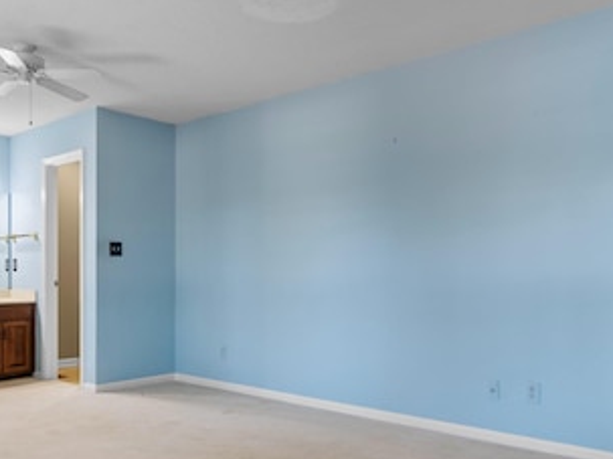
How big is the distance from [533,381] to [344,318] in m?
1.50

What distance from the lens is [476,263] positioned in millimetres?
4340

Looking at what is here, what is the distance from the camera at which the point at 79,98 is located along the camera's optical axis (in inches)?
185

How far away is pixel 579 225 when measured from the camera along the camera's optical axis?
3.94m

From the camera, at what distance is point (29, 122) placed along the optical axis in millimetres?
6122

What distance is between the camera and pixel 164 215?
6.36 metres

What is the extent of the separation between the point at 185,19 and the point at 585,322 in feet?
10.1

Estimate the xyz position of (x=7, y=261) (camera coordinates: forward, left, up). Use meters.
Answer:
(6.60, 3.42, -0.37)

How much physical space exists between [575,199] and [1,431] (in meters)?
4.14

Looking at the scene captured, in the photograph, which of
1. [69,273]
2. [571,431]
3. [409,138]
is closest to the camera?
[571,431]

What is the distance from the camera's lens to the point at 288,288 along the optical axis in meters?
5.42

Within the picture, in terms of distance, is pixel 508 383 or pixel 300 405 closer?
pixel 508 383

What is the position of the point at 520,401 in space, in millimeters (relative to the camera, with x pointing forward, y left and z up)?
(4061, -1364, -1120)

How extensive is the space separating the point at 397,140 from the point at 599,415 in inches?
90.7

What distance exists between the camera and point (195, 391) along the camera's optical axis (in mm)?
5674

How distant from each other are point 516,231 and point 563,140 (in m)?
0.63

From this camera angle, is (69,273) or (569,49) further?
(69,273)

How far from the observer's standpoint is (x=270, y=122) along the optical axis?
18.6 ft

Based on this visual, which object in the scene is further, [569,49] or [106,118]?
[106,118]

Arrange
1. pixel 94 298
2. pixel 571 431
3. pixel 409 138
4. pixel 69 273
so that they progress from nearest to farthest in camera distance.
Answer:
pixel 571 431 < pixel 409 138 < pixel 94 298 < pixel 69 273

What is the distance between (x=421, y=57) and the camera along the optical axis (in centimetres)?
467

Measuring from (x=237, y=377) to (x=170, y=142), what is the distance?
2.60 m

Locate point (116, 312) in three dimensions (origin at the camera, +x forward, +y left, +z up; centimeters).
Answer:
(575, 187, -81)
